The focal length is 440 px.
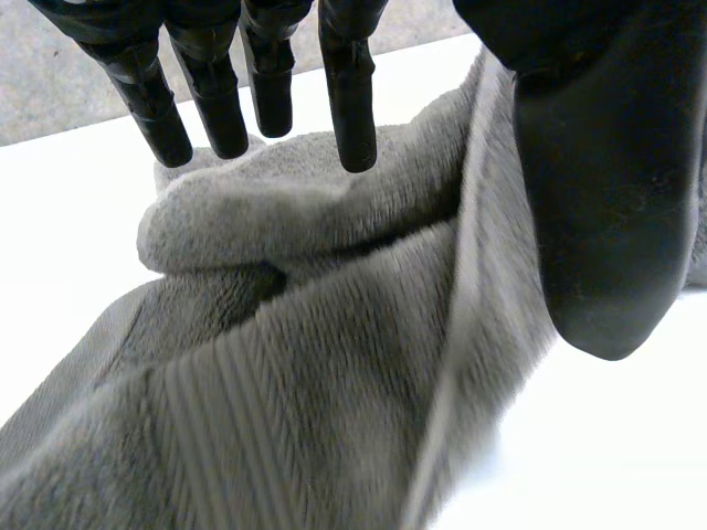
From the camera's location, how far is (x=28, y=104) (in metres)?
0.608

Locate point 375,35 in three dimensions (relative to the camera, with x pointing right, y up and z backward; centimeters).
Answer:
(3.8, 43.6, -80.6)

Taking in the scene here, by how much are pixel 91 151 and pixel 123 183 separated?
0.155 m

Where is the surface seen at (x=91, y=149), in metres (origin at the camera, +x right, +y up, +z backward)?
(-0.332, 0.150, -0.542)

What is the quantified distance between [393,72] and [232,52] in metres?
0.267

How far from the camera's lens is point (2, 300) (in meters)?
0.300

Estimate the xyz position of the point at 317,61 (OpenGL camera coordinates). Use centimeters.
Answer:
(-6.6, 37.3, -77.4)

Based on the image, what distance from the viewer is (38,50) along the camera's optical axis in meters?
0.589

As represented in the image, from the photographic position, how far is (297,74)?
77.0cm

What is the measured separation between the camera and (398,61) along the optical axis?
779mm

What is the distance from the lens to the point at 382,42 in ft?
2.699

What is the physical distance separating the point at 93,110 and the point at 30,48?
10.0 cm

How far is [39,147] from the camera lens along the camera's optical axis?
1.917ft

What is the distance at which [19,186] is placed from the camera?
46.0 centimetres

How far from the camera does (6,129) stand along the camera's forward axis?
60.9cm
